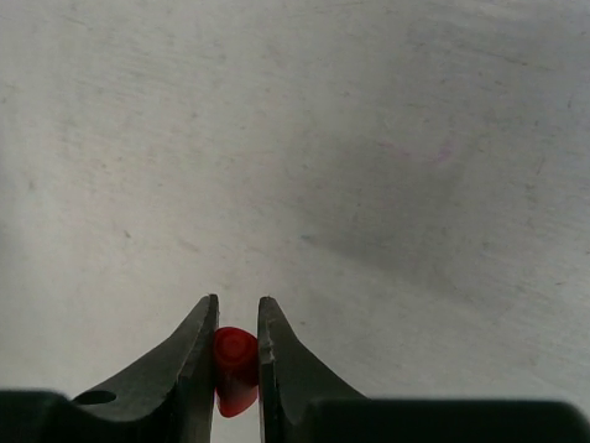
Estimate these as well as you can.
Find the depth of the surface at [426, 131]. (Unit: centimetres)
About 16.3 centimetres.
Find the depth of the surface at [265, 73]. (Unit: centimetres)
About 17.9 centimetres.
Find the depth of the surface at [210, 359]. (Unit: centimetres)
About 11.2 centimetres.
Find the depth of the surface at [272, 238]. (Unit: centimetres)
About 20.0 centimetres.
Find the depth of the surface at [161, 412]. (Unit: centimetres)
About 6.4 centimetres.
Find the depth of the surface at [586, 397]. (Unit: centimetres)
About 16.7 centimetres.
